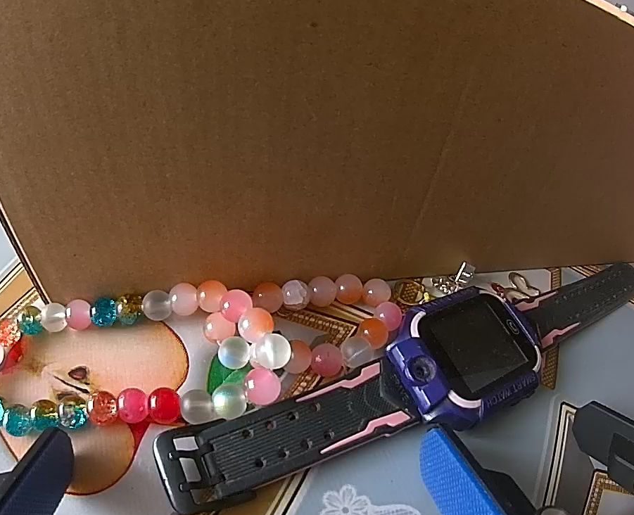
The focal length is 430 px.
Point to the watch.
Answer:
(400, 386)

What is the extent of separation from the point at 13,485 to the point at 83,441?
1.43 inches

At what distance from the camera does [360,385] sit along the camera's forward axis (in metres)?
0.117

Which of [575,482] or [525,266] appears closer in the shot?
[575,482]

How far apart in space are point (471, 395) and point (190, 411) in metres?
0.079

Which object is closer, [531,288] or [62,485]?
[62,485]

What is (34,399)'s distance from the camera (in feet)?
0.372

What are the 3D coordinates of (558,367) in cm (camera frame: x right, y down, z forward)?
(9.0, 3.6, 13.8)

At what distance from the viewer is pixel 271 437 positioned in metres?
0.108

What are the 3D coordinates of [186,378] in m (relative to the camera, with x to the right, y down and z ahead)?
(-0.041, 0.038, 0.128)

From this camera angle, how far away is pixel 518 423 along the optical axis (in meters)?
0.122

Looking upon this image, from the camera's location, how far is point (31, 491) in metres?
0.076

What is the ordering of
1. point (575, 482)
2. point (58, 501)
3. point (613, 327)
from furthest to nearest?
point (613, 327), point (575, 482), point (58, 501)

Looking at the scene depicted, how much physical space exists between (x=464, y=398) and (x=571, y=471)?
0.060m

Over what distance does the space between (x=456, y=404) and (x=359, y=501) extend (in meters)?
0.039

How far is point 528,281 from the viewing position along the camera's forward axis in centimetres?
16.9

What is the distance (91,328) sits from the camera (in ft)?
0.443

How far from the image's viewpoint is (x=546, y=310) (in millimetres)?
145

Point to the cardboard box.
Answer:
(316, 112)
